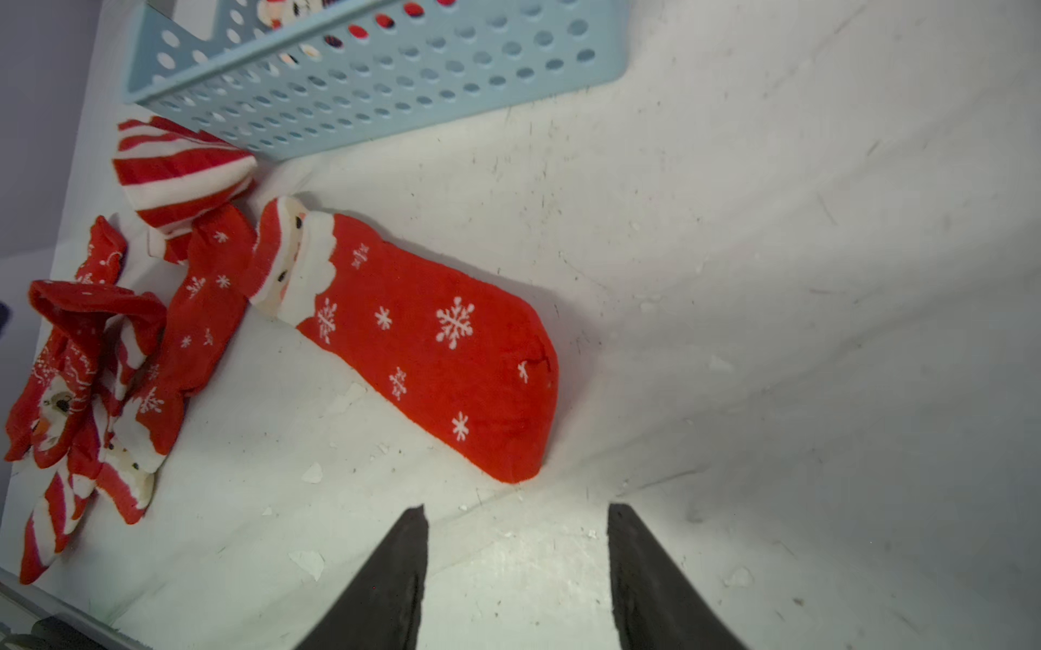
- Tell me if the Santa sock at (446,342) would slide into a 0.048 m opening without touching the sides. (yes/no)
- No
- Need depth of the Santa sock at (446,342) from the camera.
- Approximately 0.193 m
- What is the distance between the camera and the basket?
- Approximately 0.182 m
